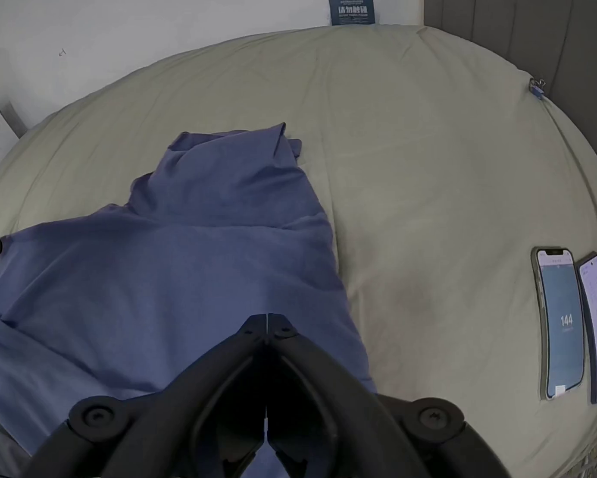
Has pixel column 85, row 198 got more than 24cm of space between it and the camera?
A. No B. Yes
B.
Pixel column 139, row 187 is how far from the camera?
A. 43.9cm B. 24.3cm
B.
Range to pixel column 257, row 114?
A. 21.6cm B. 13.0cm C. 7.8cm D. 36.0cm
D.
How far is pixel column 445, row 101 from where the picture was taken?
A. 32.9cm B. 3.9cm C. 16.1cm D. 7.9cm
A.
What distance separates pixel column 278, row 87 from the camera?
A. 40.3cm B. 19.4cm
A.
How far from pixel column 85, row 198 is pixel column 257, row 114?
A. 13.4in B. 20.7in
A.
